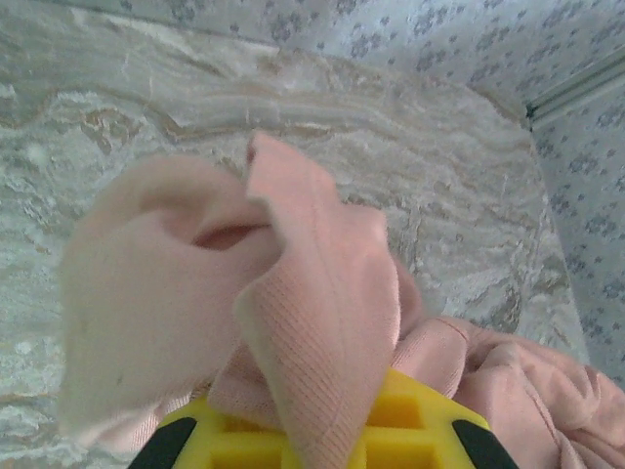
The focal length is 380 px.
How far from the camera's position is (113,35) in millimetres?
403

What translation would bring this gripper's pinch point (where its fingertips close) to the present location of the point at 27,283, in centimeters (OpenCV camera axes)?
(-24.8, 0.6, 23.0)

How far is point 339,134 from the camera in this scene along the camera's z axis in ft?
1.648

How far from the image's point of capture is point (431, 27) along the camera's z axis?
0.498m

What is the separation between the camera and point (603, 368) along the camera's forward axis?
2.190 ft

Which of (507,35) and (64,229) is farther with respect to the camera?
(507,35)

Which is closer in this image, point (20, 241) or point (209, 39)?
point (20, 241)

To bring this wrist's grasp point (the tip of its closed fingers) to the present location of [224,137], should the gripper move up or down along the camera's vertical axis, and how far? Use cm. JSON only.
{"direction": "up", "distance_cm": 14.5}

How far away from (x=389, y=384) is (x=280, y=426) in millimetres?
25

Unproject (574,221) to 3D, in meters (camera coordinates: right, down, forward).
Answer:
(0.477, -0.026, 0.703)

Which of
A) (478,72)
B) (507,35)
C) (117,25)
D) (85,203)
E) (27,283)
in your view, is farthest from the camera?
(478,72)

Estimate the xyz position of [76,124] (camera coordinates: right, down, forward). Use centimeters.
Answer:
(-23.3, -10.7, 36.8)

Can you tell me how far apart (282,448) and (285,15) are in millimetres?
484

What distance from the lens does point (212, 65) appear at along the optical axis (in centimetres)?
44.5

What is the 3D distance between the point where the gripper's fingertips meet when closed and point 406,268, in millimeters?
423

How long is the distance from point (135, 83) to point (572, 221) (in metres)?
0.747

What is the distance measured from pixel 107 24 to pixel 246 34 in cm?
15.1

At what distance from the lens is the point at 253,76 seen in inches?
18.32

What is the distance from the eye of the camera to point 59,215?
1.130ft

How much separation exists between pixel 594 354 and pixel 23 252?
0.852 metres

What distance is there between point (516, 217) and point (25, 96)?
25.95 inches

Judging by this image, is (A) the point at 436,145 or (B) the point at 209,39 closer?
(B) the point at 209,39

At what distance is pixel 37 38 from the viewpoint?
1.215ft

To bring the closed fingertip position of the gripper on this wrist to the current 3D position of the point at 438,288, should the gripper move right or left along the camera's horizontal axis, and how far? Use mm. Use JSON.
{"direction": "right", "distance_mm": 162}

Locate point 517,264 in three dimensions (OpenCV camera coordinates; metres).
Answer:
(0.311, 0.045, 0.594)

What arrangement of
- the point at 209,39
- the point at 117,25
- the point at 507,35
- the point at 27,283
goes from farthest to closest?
the point at 507,35
the point at 209,39
the point at 117,25
the point at 27,283

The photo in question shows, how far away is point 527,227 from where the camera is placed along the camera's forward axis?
626mm
